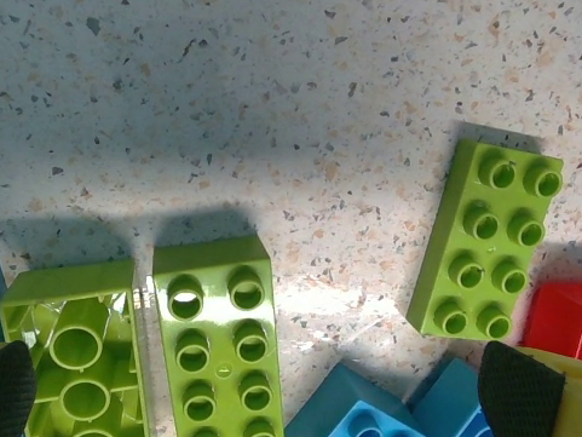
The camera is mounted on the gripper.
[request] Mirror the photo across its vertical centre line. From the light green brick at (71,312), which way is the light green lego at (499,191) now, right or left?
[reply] left
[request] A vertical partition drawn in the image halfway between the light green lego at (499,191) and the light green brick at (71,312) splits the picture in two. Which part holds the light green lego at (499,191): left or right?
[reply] right
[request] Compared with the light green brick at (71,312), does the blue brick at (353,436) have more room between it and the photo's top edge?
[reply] yes
